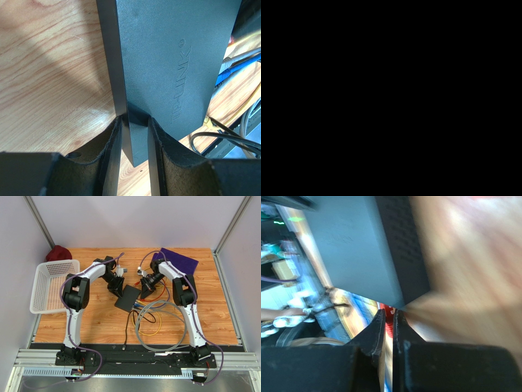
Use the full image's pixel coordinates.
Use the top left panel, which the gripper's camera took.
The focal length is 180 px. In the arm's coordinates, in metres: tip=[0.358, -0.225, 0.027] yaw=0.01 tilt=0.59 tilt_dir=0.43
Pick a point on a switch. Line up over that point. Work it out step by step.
Switch: pixel (164, 59)
Spot straight below the gripper: (134, 121)
Error right in the picture ≈ 0.018 m
Error up in the picture ≈ 0.055 m
Picture right, in the arm's axes = (cos(yaw), sin(yaw)) = (cos(0.01), sin(0.01)) = (1.000, 0.010)
Picture up, in the arm's axes = (-sin(yaw), cos(yaw)) = (-0.010, 1.000)
Move = error right × picture right + error up × picture up = 0.018 × (1.000, 0.010) + 0.055 × (-0.010, 1.000) = (0.017, 0.055) m
Goal = tip + move = (0.358, -0.225) + (0.017, 0.055) = (0.375, -0.170) m
Length of the move = √(0.017² + 0.055²) = 0.058 m
Lined up before the move (within 0.02 m)? 0.058 ≥ 0.02, so no
